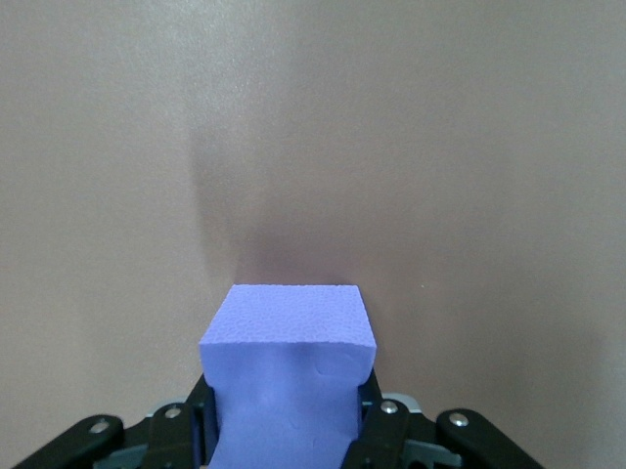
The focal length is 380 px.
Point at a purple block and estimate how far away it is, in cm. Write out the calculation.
Pixel: (288, 352)
Opposite edges: (205, 377), (367, 377)
Size in pixels = 367 - 205 = 162 px
Actual size ≈ 5.5 cm
Depth = focal length · actual size / size in pixels = 380 · 5.5 / 162 = 12.9 cm
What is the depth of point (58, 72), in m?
0.164
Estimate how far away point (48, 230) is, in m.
0.177
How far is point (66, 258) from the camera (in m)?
0.179
